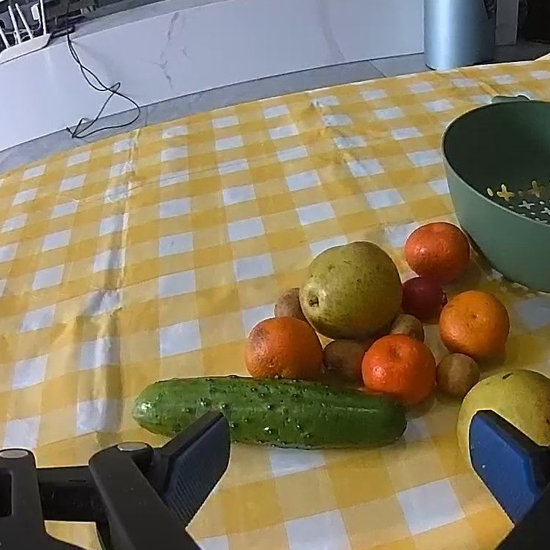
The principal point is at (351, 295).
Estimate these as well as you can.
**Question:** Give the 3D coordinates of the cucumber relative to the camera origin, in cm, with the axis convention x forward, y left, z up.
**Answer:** 28.4, 3.9, -6.4

